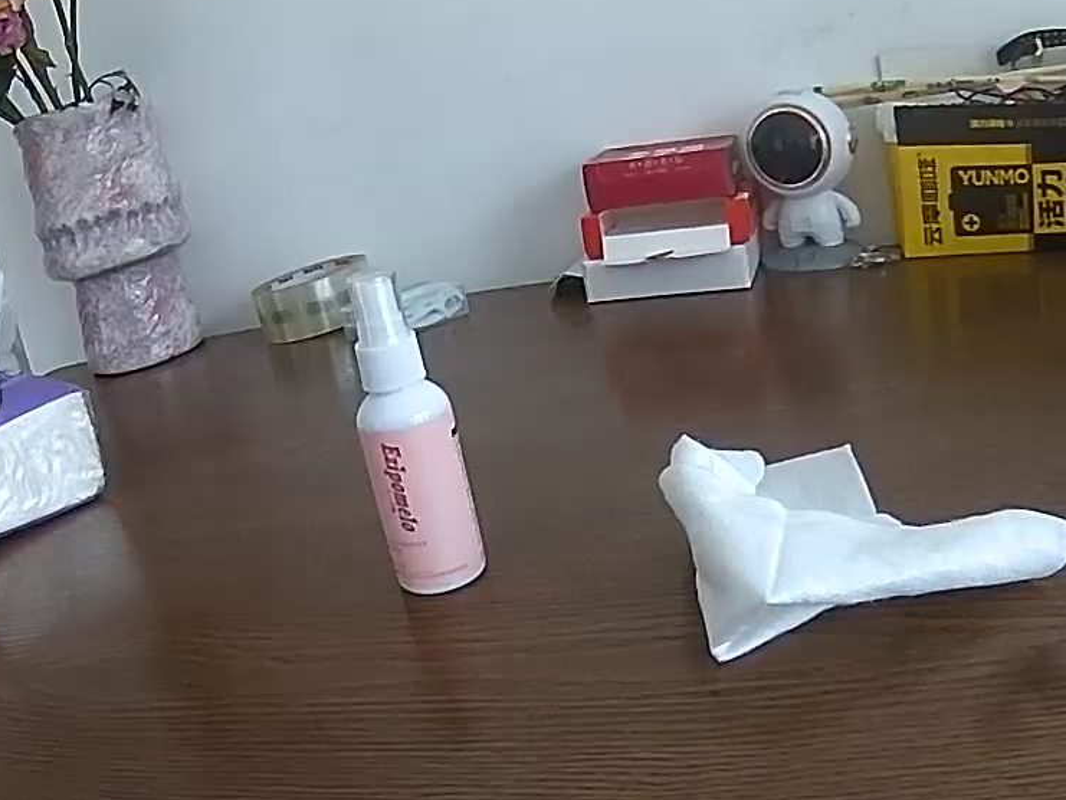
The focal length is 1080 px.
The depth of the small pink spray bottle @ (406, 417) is 35.7 cm.
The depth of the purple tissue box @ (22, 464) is 53.1 cm.
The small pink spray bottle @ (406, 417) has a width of 3.2 cm.
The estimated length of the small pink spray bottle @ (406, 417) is 11.5 cm.
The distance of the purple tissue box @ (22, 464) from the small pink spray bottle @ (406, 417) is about 28.3 cm.
